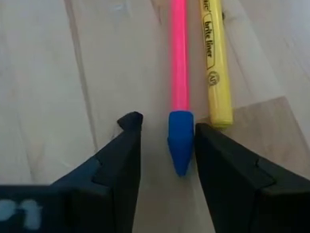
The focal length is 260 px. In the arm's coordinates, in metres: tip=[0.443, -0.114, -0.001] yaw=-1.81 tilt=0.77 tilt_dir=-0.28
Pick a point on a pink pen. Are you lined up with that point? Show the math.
Pink pen: pixel (178, 33)
Where the gripper would land if lowered straight down: (170, 137)
Gap right in the image ≈ 0.005 m
Gap up in the image ≈ 0.048 m
Image right, in the arm's axes = (cos(yaw), sin(yaw)) = (cos(-1.81), sin(-1.81)) = (-0.237, -0.972)
Image up, in the arm's axes = (-sin(yaw), cos(yaw)) = (0.972, -0.237)
Move = gap right × image right + gap up × image up = 0.005 × (-0.237, -0.972) + 0.048 × (0.972, -0.237) = (0.045, -0.016) m
New position = tip + move = (0.443, -0.114) + (0.045, -0.016) = (0.488, -0.130) m
Distance to move = √(0.045² + (-0.016)²) = 0.048 m
Lined up (within 0.02 m)? 0.048 ≥ 0.02, so no
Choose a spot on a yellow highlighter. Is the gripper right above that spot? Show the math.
Yellow highlighter: pixel (210, 33)
Where the gripper would land if lowered straight down: (170, 137)
Gap right in the image ≈ 0.019 m
Gap up in the image ≈ 0.047 m
Image right, in the arm's axes = (cos(yaw), sin(yaw)) = (cos(-1.81), sin(-1.81)) = (-0.237, -0.972)
Image up, in the arm's axes = (-sin(yaw), cos(yaw)) = (0.972, -0.237)
Move = gap right × image right + gap up × image up = 0.019 × (-0.237, -0.972) + 0.047 × (0.972, -0.237) = (0.041, -0.030) m
New position = tip + move = (0.443, -0.114) + (0.041, -0.030) = (0.484, -0.144) m
Distance to move = √(0.041² + (-0.030)²) = 0.051 m
Lined up (within 0.02 m)? 0.051 ≥ 0.02, so no
